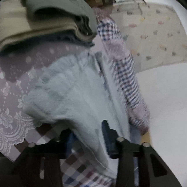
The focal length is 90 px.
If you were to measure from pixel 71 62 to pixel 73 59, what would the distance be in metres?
0.012

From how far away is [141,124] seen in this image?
1177 mm

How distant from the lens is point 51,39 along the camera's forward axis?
0.373ft

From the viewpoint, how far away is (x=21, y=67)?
0.262 feet

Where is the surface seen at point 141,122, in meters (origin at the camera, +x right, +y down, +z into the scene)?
(0.750, 0.435, 1.165)

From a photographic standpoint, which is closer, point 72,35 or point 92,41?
point 72,35

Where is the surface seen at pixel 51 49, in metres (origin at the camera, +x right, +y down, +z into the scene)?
(-0.067, -0.073, 0.121)

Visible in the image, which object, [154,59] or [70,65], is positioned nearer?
[70,65]

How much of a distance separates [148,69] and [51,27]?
1.569 meters

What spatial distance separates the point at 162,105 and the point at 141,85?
696 millimetres

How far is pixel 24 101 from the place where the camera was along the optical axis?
0.272 feet

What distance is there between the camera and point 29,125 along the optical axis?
0.091 m

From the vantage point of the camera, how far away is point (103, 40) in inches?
29.11

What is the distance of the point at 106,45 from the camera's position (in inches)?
30.36

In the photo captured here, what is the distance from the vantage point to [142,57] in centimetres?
120.8

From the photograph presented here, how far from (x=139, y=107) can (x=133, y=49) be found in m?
0.917

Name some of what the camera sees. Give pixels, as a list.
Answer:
- jeans (73, 93)

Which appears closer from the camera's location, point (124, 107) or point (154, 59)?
point (124, 107)
